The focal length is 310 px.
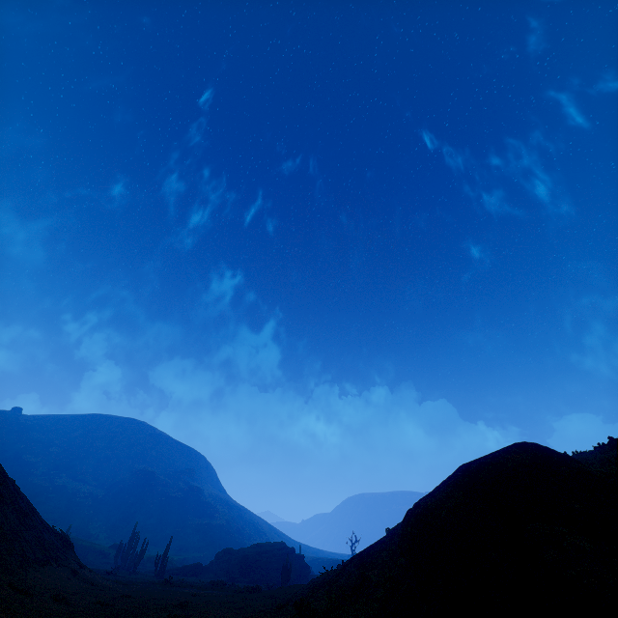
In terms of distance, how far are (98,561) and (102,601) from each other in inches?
2179

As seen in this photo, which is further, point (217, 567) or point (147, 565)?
point (147, 565)

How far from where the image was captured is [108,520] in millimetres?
71500

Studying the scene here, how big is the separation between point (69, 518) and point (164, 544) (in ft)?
71.2

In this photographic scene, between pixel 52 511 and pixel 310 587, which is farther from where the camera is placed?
pixel 52 511

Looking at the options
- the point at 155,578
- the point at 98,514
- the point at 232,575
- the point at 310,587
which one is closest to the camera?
the point at 310,587

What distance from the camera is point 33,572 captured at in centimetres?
1270

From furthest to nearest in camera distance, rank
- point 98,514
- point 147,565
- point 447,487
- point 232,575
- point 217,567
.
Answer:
point 98,514
point 147,565
point 217,567
point 232,575
point 447,487

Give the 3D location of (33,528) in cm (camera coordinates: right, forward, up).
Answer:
(-1556, 1744, -1240)

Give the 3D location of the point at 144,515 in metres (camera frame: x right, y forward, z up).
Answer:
(-39.96, 75.00, -50.04)

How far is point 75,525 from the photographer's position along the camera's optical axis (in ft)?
219

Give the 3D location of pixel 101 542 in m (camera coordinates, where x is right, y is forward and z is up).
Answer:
(-42.65, 63.62, -48.02)

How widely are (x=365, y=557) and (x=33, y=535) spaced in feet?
59.8

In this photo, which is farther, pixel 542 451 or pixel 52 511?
pixel 52 511

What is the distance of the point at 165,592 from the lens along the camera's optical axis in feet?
59.1

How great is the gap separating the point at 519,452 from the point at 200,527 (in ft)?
298

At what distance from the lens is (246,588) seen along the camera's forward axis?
73.8 feet

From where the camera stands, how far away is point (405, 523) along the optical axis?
202 inches

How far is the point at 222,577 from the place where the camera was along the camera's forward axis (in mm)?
40250

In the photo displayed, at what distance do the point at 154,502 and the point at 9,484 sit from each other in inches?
3034

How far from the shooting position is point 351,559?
11914mm

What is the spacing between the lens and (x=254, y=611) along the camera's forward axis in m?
12.6

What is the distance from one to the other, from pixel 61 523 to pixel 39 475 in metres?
22.4
